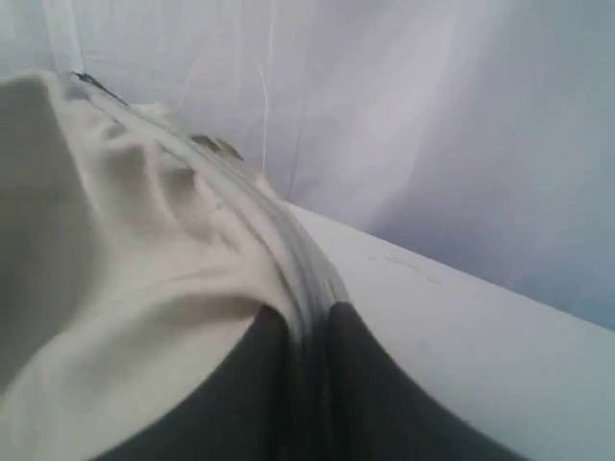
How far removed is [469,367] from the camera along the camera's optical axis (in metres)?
0.463

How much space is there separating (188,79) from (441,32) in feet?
1.117

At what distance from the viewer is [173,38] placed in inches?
24.35

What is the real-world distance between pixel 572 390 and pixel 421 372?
15.0cm

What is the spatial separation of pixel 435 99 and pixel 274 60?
199mm

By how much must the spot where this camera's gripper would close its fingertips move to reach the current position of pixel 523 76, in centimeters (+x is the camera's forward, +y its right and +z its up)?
(33.0, 20.5, 15.8)

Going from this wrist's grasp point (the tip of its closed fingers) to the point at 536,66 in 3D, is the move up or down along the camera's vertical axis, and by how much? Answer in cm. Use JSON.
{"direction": "up", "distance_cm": 16.4}

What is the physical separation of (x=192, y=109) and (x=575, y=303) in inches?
21.72

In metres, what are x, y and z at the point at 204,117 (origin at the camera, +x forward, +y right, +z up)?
(0.664, -0.143, 0.130)

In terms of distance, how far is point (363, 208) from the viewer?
24.39 inches

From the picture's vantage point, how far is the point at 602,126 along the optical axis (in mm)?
453

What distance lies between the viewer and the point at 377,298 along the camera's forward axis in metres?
0.515

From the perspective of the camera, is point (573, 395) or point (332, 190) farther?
point (332, 190)

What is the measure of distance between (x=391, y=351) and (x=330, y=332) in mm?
382

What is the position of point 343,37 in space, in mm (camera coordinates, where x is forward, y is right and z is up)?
(518, 40, 188)

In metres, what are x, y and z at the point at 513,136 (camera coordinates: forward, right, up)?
(0.487, 0.212, 0.075)

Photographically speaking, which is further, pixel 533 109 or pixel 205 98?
pixel 205 98

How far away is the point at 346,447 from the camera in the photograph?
85mm

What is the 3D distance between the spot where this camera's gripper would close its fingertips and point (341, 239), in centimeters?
46.7

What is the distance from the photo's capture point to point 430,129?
0.519 metres

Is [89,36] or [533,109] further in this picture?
[89,36]

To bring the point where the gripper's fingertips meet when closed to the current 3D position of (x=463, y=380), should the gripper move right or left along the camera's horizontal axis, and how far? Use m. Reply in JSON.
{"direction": "right", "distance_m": 0.149}

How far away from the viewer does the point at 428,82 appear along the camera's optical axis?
494mm

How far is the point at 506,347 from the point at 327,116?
0.325m

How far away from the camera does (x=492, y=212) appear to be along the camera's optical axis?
1.796 feet
